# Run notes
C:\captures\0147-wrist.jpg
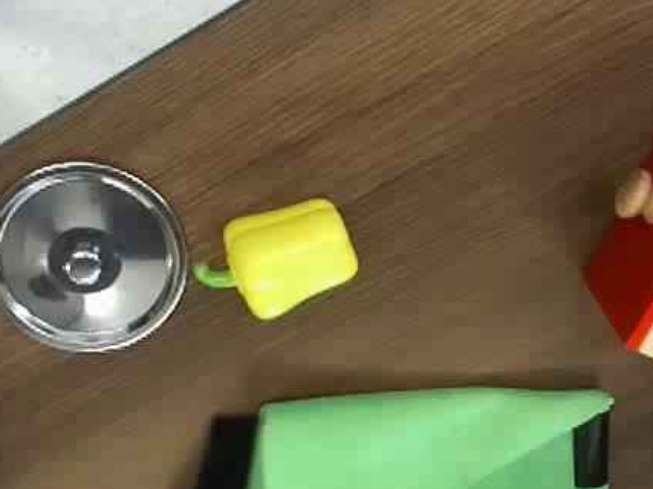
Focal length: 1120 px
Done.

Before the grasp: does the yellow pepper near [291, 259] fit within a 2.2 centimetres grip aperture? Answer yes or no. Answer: No
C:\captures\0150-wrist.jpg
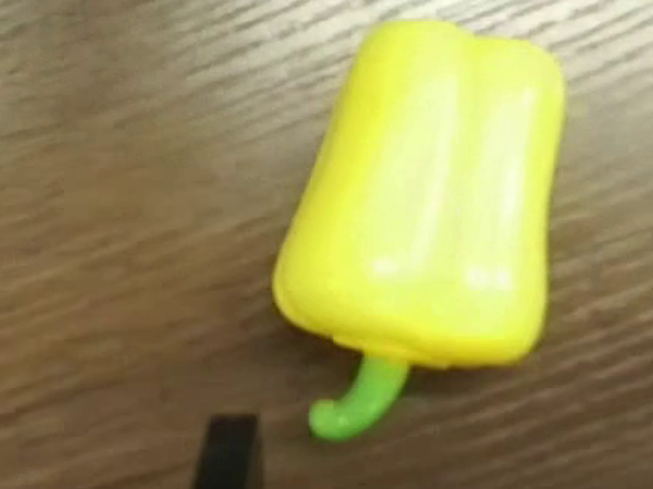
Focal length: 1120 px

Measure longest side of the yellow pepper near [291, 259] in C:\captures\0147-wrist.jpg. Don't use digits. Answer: Seven centimetres
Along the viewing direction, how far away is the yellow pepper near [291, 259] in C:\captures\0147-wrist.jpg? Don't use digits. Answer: Fifty-five centimetres
